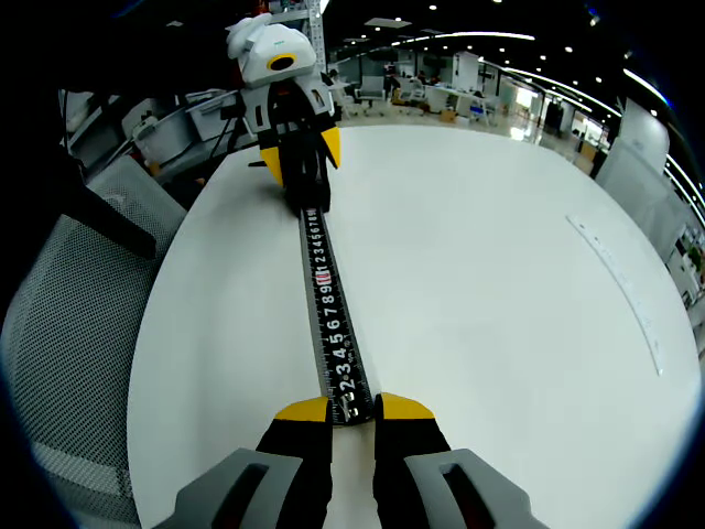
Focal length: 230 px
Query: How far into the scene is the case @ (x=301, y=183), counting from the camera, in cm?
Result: 22.4 centimeters
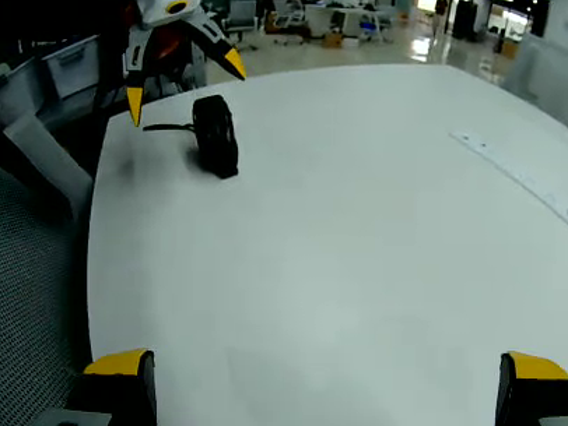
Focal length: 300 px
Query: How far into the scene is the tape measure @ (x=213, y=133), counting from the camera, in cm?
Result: 36.2 centimeters
